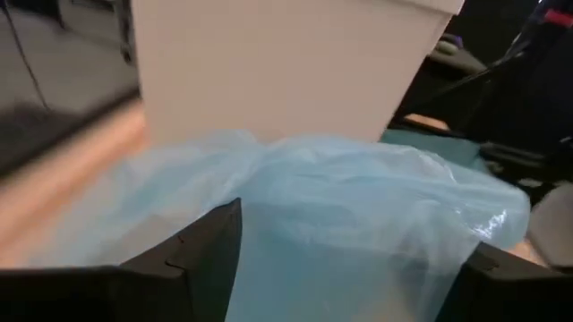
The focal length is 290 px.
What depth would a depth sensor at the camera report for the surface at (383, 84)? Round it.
About 16 cm from the camera.
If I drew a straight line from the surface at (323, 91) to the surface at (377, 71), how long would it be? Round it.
It's about 3 cm.
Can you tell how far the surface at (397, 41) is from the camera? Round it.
14 cm, roughly.
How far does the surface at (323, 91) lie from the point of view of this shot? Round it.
Around 17 cm.
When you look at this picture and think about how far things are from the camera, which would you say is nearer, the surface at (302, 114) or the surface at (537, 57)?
The surface at (302, 114) is closest.
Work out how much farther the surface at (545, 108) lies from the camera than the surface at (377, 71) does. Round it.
My estimate is 47 cm.
